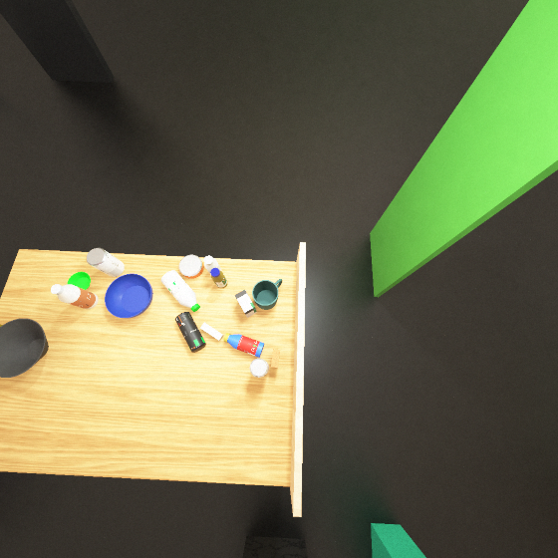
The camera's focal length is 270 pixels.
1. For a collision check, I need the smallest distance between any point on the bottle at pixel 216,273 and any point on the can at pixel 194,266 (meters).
About 0.064 m.
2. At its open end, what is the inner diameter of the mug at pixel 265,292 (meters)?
About 0.081 m.
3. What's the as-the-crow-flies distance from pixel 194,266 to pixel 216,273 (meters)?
About 0.145 m.
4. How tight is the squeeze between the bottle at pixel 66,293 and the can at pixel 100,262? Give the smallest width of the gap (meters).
About 0.080 m.
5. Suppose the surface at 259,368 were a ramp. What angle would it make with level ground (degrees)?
About 1°.
